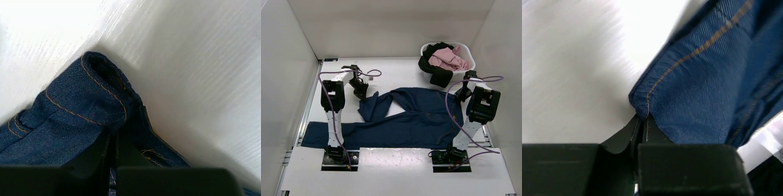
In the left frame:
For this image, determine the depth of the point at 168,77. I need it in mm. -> The depth is 125 millimeters.
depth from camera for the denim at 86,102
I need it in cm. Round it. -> Estimated at 13 centimeters.
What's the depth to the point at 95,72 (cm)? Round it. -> Close to 12 centimeters.
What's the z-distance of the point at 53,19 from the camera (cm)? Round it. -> Depth: 11 centimeters.
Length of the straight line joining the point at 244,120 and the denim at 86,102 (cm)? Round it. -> Somewhere around 11 centimeters.
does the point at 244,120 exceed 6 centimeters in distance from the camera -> yes
